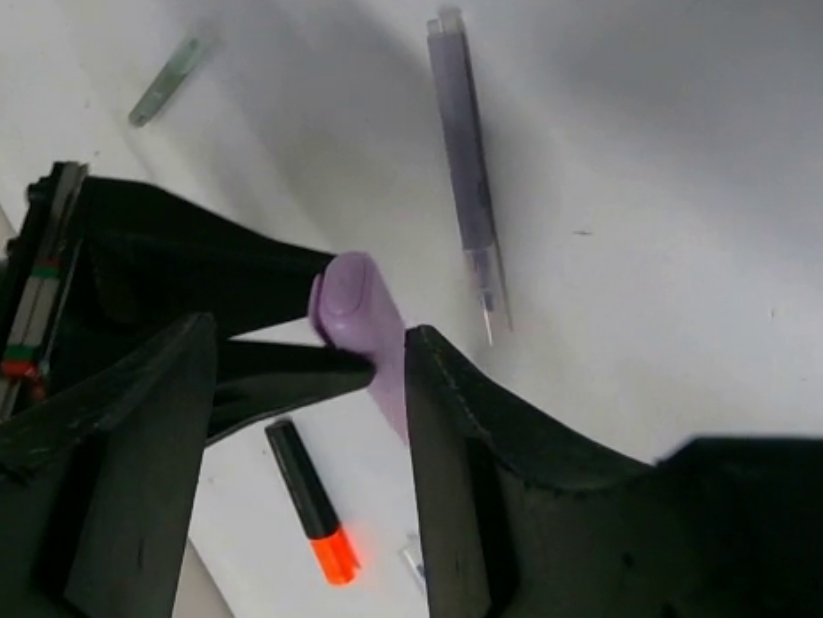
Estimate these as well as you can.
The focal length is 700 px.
### what depth is the grey pen at pixel column 451, row 68 at
[inches]
From the viewpoint of this photo, the grey pen at pixel column 451, row 68 is 9 inches away.

### right shift needed to reach the grey pen at pixel column 451, row 68?
Yes

